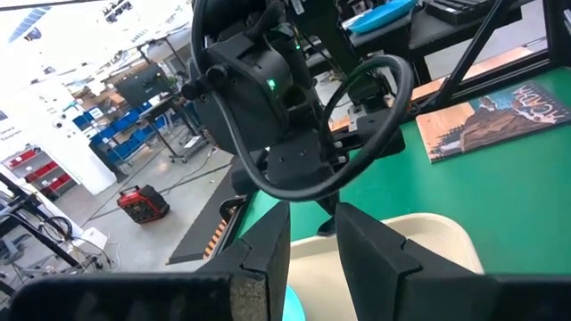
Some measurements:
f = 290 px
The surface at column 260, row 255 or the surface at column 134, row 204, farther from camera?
The surface at column 134, row 204
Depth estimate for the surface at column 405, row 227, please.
0.513m
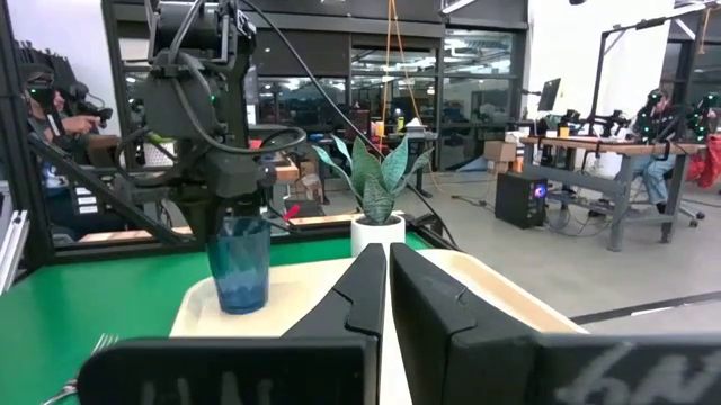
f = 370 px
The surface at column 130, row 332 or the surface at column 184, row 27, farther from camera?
The surface at column 130, row 332
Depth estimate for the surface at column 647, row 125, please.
2.981m
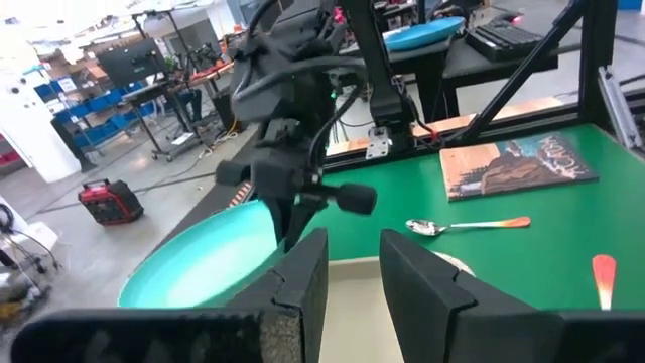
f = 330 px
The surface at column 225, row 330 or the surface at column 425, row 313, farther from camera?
The surface at column 425, row 313
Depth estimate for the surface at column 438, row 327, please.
0.065m
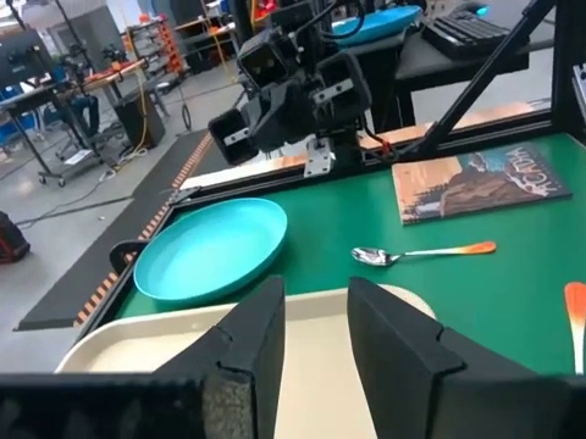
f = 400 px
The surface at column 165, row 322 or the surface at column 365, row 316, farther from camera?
The surface at column 165, row 322
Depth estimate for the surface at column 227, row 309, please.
0.579m
